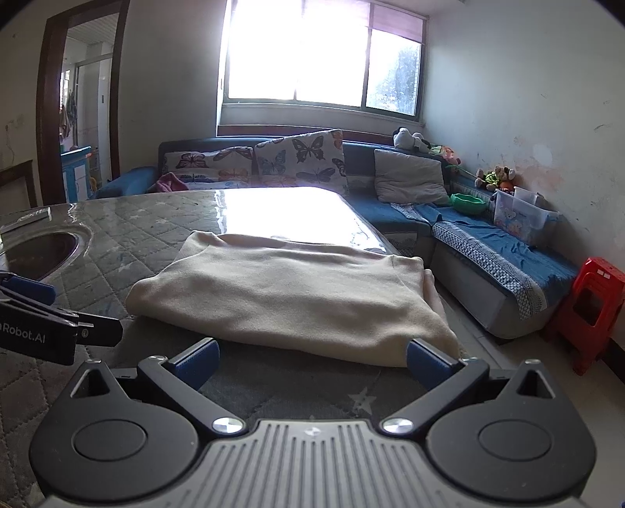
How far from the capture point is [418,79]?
8.687ft

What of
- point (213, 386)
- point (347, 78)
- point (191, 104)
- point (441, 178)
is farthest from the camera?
point (347, 78)

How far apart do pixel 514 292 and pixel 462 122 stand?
196.5cm

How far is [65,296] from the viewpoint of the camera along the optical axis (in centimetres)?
22.5

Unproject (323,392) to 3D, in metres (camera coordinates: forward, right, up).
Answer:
(0.170, 0.008, -0.075)

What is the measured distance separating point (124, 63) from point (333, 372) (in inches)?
96.88

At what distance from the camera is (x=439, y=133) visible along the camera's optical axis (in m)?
2.55

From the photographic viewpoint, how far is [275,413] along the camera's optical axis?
15.3cm

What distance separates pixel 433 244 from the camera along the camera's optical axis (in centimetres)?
167.3

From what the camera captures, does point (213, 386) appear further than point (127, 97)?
No

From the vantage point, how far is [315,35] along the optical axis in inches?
87.81

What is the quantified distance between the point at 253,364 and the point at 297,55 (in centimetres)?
307.5

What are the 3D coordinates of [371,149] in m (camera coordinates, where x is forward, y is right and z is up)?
(2.052, 0.462, 0.933)

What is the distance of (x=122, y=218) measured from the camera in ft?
1.52

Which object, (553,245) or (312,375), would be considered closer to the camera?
(312,375)

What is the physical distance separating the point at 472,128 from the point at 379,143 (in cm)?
89.2

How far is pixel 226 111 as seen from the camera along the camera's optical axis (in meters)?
2.34

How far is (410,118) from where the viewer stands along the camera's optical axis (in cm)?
278.6

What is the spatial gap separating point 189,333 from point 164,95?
2178 mm

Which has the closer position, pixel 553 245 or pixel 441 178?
pixel 553 245

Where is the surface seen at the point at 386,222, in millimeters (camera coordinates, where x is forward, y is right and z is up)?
(1589, 429, 274)

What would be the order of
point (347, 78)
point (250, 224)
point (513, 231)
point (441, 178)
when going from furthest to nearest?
1. point (347, 78)
2. point (441, 178)
3. point (513, 231)
4. point (250, 224)

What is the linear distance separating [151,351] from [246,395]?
0.273 feet
